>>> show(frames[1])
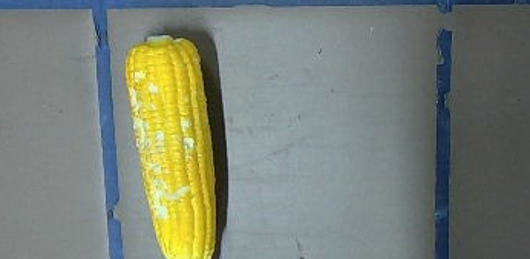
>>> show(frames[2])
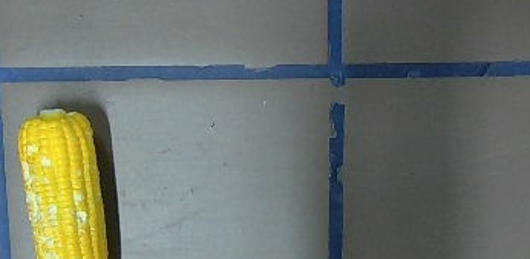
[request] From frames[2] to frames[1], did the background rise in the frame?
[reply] yes
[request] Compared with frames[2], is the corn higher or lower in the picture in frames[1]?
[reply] higher
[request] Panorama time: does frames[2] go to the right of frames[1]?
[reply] yes
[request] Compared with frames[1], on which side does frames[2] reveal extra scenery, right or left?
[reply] right
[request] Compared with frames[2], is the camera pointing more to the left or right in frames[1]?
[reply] left
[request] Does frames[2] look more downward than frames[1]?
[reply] no
